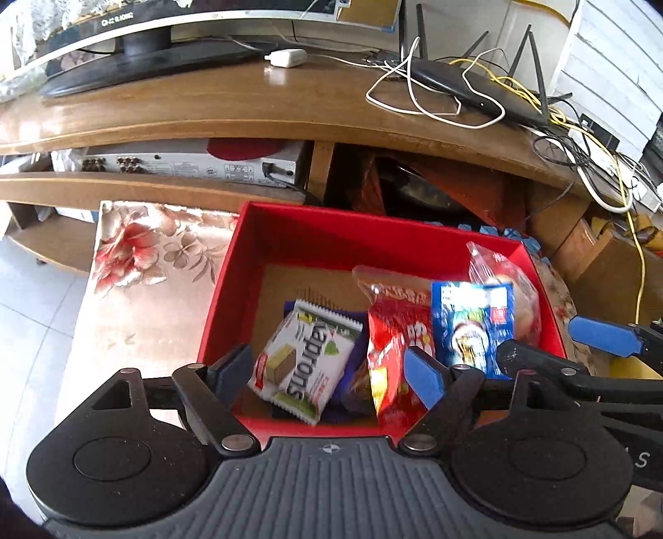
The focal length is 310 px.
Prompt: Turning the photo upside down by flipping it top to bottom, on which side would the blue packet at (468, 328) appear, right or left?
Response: Right.

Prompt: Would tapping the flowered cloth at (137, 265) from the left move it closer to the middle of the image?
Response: Yes.

